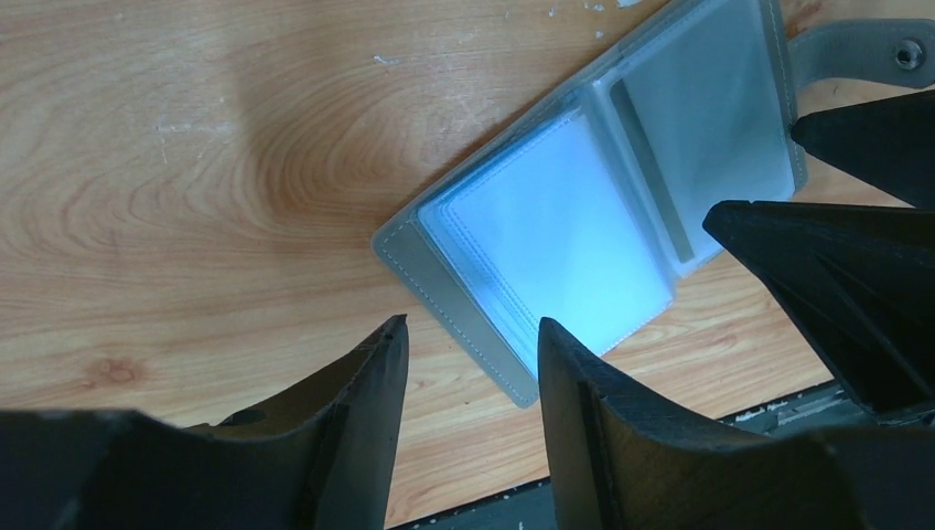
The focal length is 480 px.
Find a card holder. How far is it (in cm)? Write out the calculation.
Position in the image: (554, 232)
Edges: (447, 326), (806, 47)
Size in the image = sqrt((806 - 447)**2 + (326 - 47)**2) = 455 px
True size ~ 16.8 cm
Depth = focal length * true size / size in the image = 480 * 16.8 / 455 = 17.7 cm
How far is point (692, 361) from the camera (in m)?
0.240
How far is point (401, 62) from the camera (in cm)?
13.5
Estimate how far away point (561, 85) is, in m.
0.152
